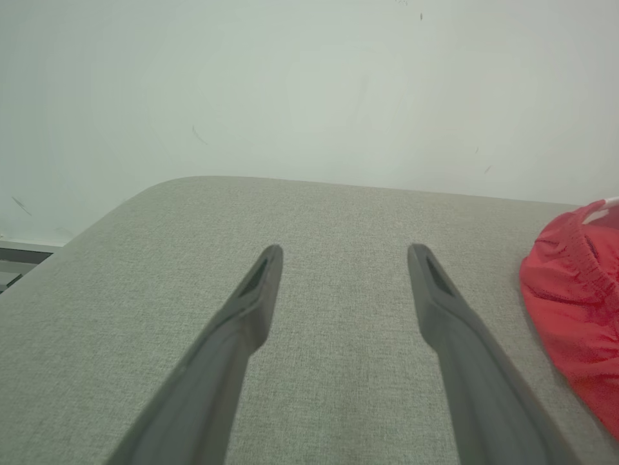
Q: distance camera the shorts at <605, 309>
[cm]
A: About 19.3 centimeters.
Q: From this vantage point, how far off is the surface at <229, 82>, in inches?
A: 23.4 inches from the camera.
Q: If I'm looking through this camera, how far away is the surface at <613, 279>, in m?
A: 0.189 meters or so.
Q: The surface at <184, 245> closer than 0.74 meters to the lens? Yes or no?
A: Yes
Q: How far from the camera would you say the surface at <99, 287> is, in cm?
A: 28.5 centimeters or so.
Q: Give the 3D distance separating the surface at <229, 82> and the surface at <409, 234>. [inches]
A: My estimate is 18.0 inches.
